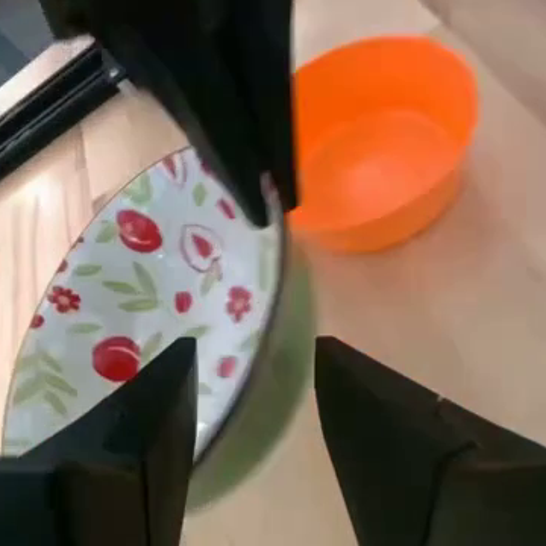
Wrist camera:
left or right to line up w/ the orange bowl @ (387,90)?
right
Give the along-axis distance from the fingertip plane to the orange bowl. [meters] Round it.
roughly 0.20 m
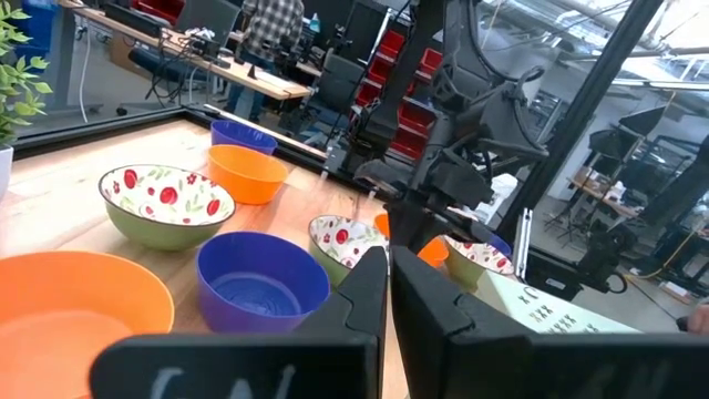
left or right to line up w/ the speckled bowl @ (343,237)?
left
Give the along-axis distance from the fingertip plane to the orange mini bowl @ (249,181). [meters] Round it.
roughly 0.37 m
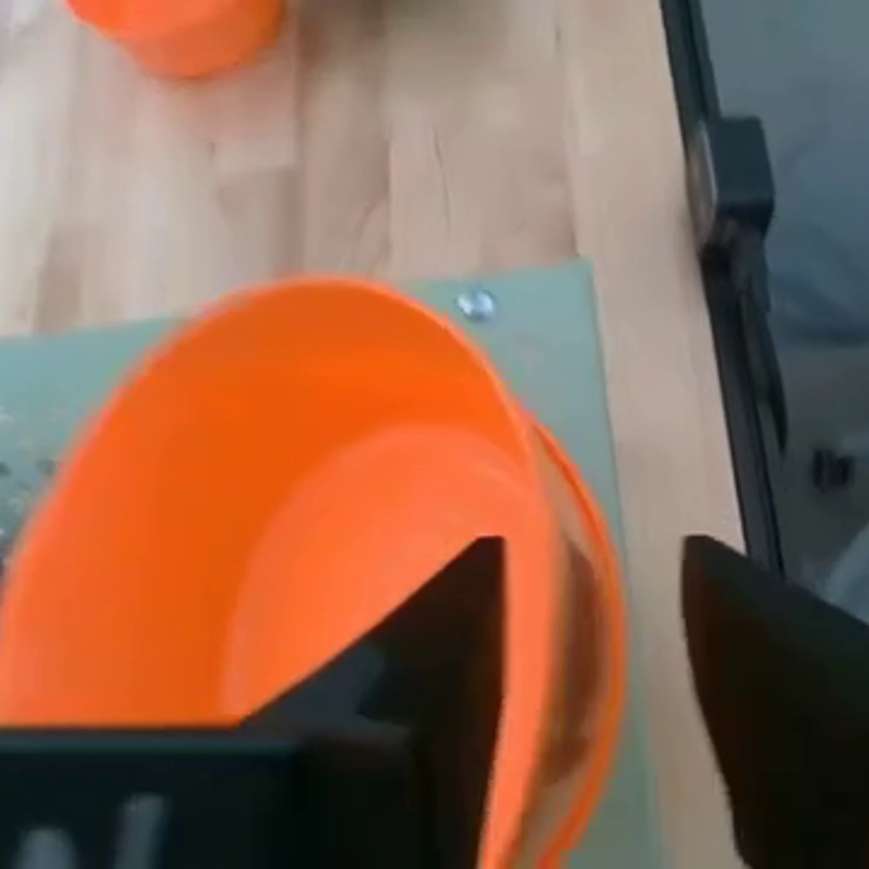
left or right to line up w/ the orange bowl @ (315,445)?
left
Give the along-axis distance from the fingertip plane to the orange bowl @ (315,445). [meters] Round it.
roughly 0.06 m
